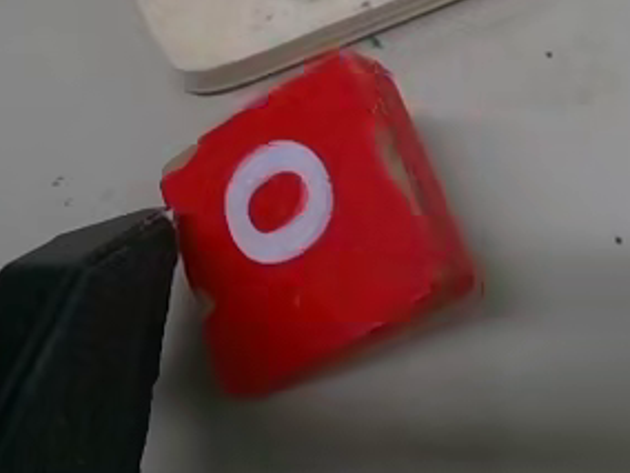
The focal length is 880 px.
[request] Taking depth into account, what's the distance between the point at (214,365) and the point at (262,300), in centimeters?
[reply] Somewhere around 1.0 cm.
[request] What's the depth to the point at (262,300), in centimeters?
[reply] The point at (262,300) sits about 9.9 cm away.
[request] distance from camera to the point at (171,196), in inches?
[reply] I'd estimate 4.1 in.
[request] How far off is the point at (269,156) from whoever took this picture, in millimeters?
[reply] Roughly 100 mm from the viewpoint.
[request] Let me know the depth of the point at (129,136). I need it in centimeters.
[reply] Maybe 11.3 cm.
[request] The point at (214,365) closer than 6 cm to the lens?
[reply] no
